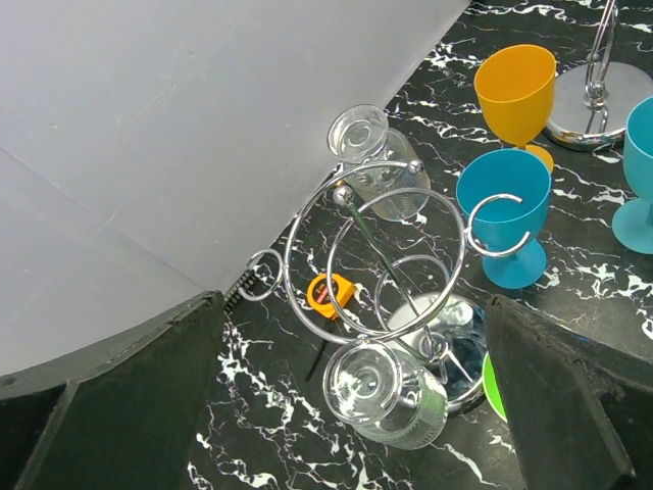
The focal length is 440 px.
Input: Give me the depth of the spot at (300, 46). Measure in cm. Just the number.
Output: 61.1
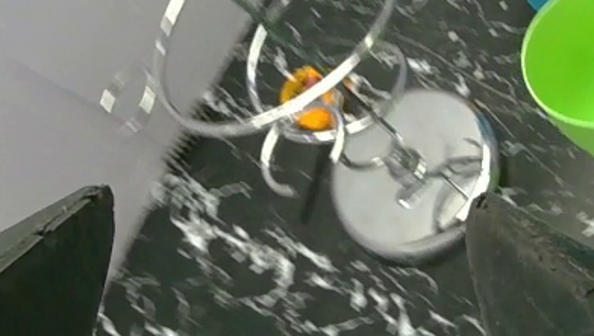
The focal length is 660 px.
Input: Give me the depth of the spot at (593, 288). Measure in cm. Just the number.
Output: 9.0
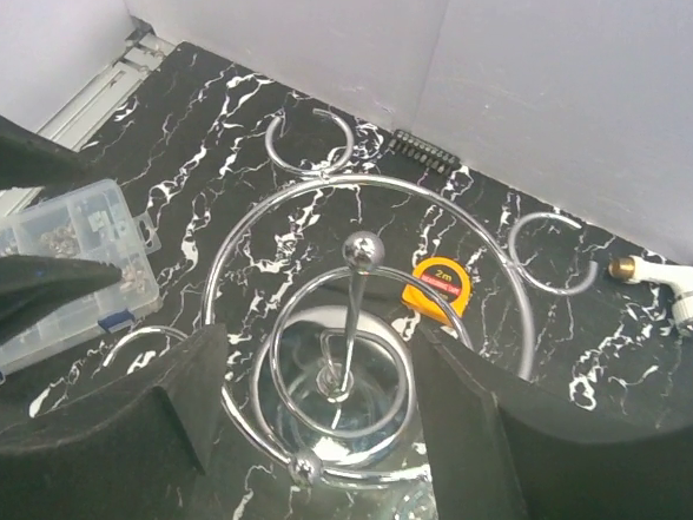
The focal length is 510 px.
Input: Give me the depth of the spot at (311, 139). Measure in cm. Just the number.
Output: 56.7
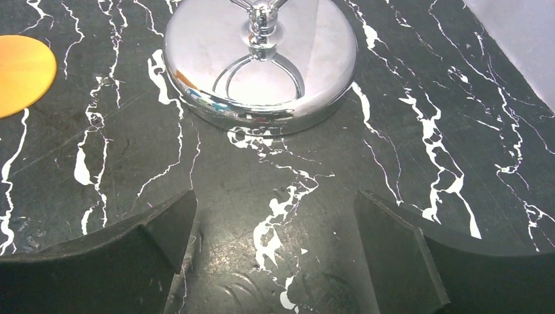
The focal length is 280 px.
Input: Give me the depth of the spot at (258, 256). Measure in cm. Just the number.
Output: 16.5
